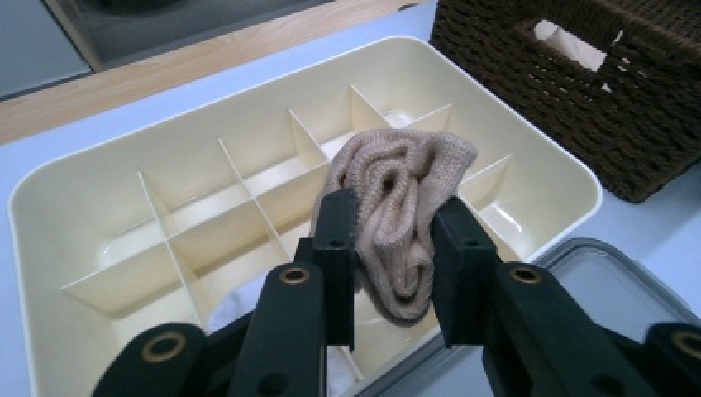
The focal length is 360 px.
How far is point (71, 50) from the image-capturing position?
1157 mm

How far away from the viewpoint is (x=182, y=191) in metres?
0.272

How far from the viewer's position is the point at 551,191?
9.41 inches

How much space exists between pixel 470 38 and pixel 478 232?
0.326m

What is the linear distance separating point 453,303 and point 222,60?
42.7cm

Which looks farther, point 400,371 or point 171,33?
point 171,33

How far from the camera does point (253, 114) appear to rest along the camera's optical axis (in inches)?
10.37

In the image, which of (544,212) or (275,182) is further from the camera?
(275,182)

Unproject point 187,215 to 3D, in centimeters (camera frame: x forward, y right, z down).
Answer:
(27.5, -12.6, 1.3)

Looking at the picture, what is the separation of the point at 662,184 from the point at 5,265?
1.640 ft

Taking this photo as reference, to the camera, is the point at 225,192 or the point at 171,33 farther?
the point at 171,33

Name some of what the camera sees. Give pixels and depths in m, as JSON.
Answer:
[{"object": "tray", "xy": [91, 191], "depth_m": 0.230}]

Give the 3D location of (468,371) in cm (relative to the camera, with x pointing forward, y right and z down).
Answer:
(22.0, 7.2, 10.6)

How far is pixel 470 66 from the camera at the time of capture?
36.4 cm

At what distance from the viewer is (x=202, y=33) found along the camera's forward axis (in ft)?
4.782

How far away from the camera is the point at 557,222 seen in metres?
0.237

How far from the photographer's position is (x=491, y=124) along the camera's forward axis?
0.260 meters

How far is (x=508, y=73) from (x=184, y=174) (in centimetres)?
29.5
